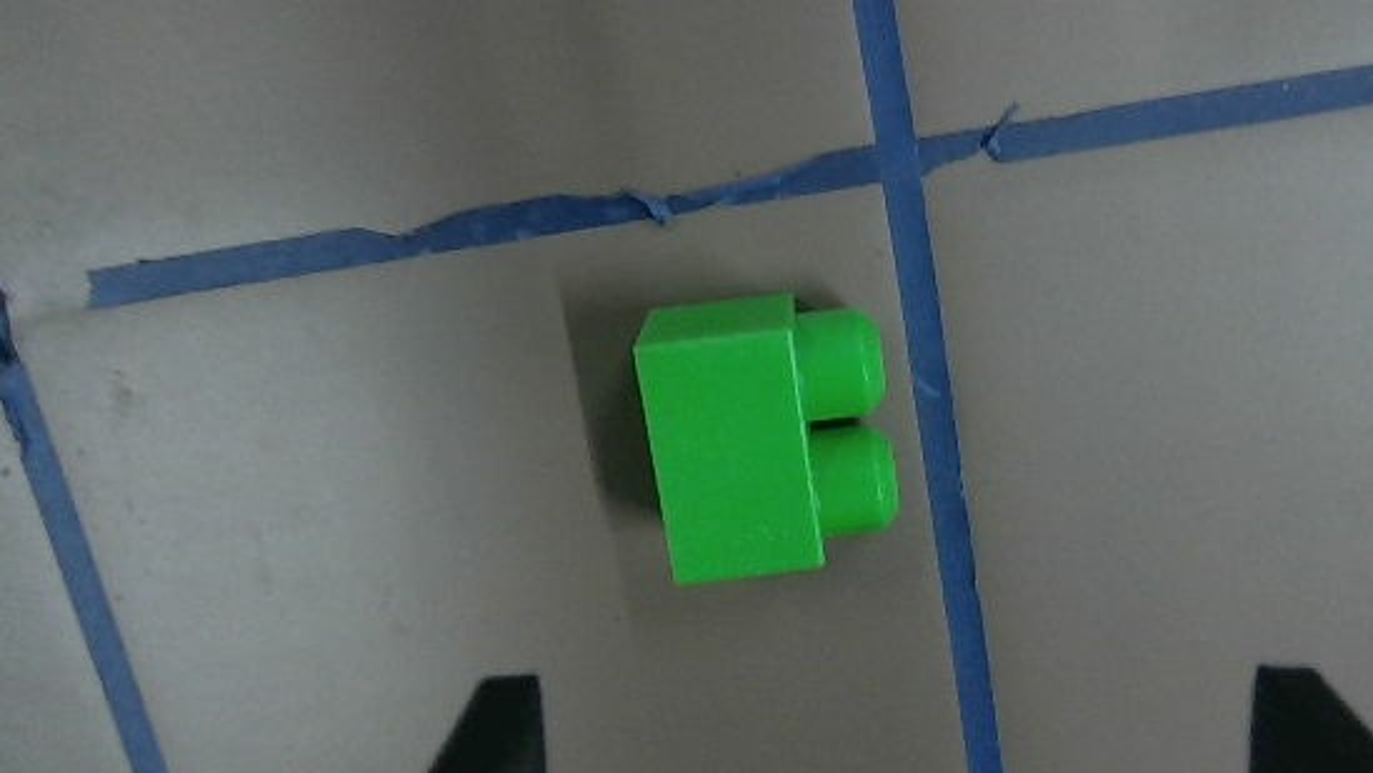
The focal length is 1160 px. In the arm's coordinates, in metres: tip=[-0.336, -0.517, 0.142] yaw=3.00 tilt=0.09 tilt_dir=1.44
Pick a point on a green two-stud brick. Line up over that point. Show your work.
Green two-stud brick: at (744, 441)
Spot straight below the gripper: (854, 419)
Gap right in the picture ~ -0.026 m
Gap up in the picture ~ -0.003 m
Picture right, in the arm's axes = (cos(yaw), sin(yaw)) = (cos(3.00), sin(3.00)) = (-0.990, 0.141)
Picture up, in the arm's axes = (-sin(yaw), cos(yaw)) = (-0.141, -0.990)
Move = gap right * picture right + gap up * picture up = -0.026 * (-0.990, 0.141) + (-0.003) * (-0.141, -0.990) = (0.026, -0.001) m
New position = tip + move = (-0.336, -0.517) + (0.026, -0.001) = (-0.310, -0.518) m
Length of the move = sqrt(0.026**2 + (-0.001)**2) = 0.026 m
Lined up before moving (within 0.02 m)? 0.026 >= 0.02, so no
